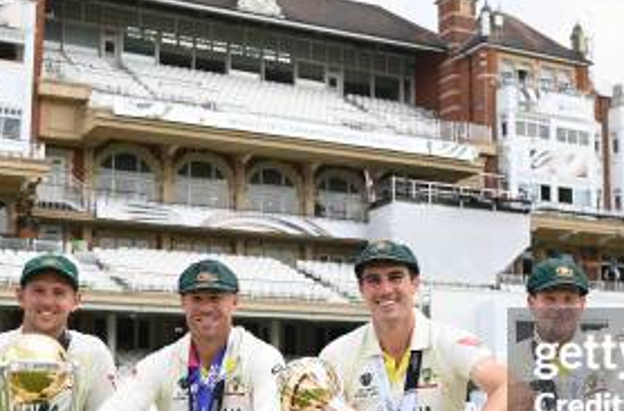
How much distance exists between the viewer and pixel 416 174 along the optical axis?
42.5 meters

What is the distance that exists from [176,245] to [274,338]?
16.4ft

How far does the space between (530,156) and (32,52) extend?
21.6 metres

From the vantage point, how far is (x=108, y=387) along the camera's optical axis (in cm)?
605

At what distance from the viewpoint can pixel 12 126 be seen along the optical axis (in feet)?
114

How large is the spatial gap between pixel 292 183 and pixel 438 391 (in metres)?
35.4

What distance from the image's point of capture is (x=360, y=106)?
44.5 m

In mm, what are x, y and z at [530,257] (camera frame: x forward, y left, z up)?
(45707, -9790, -2309)

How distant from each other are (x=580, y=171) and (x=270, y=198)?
1530 centimetres

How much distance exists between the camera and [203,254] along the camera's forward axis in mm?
38376

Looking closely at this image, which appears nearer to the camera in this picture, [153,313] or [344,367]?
[344,367]

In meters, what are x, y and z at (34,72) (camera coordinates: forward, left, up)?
(35.53, 9.24, 4.43)

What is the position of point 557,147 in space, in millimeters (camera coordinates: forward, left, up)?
(46202, -11113, 2637)

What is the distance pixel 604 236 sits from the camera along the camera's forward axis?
45.0m

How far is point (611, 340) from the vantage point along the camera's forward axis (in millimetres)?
5318

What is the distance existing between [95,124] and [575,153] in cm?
2236

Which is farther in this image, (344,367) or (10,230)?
(10,230)

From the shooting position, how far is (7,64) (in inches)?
1379

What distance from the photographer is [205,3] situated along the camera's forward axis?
42.0 meters

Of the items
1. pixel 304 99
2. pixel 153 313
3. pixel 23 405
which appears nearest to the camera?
pixel 23 405

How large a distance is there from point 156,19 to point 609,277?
2307cm

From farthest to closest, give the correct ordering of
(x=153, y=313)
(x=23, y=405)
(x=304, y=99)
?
(x=304, y=99)
(x=153, y=313)
(x=23, y=405)

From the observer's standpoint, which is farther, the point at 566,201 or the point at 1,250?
the point at 566,201
